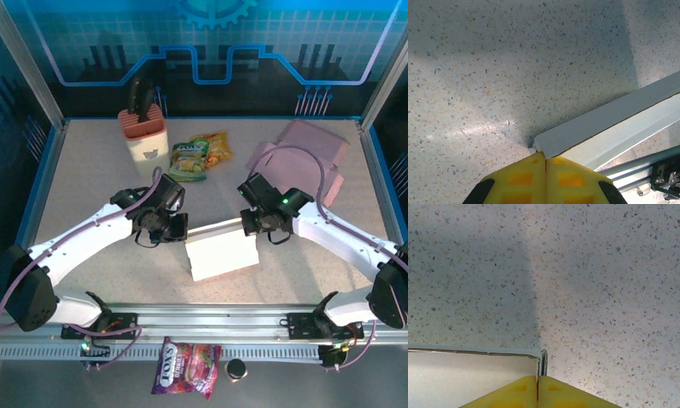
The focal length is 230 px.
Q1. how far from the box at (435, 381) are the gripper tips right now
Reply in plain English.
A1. Distance from the claw tips to the box at (435, 381) is estimated at 16.5 centimetres.

